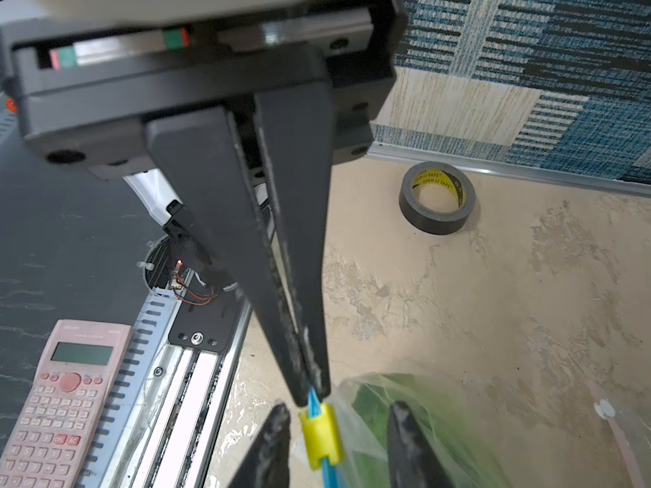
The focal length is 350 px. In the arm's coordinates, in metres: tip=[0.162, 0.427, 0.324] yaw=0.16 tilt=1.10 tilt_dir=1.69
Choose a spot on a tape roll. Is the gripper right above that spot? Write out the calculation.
Tape roll: at (439, 223)
Going straight down, the gripper lands at: (338, 437)
Offset right in the image ≈ 0.157 m
Offset up in the image ≈ 0.284 m
Image right, in the arm's axes = (cos(yaw), sin(yaw)) = (cos(0.16), sin(0.16)) = (0.987, 0.159)
Image up, in the arm's axes = (-sin(yaw), cos(yaw)) = (-0.159, 0.987)
Move = offset right × image right + offset up × image up = 0.157 × (0.987, 0.159) + 0.284 × (-0.159, 0.987) = (0.110, 0.305) m
Target = tip + move = (0.162, 0.427) + (0.110, 0.305) = (0.272, 0.732) m
Length of the move = √(0.110² + 0.305²) = 0.324 m
Lined up (within 0.02 m)? 0.324 ≥ 0.02, so no
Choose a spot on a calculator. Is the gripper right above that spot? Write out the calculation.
Calculator: at (44, 452)
Going straight down, the gripper lands at: (338, 437)
Offset right in the image ≈ -0.263 m
Offset up in the image ≈ 0.022 m (as if seen from straight overhead; perspective puts the point's pixel below the landing spot)
Image right, in the arm's axes = (cos(yaw), sin(yaw)) = (cos(0.16), sin(0.16)) = (0.987, 0.159)
Image up, in the arm's axes = (-sin(yaw), cos(yaw)) = (-0.159, 0.987)
Move = offset right × image right + offset up × image up = -0.263 × (0.987, 0.159) + 0.022 × (-0.159, 0.987) = (-0.263, -0.020) m
Target = tip + move = (0.162, 0.427) + (-0.263, -0.020) = (-0.101, 0.407) m
Length of the move = √((-0.263)² + (-0.020)²) = 0.264 m
Lined up (within 0.02 m)? 0.264 ≥ 0.02, so no
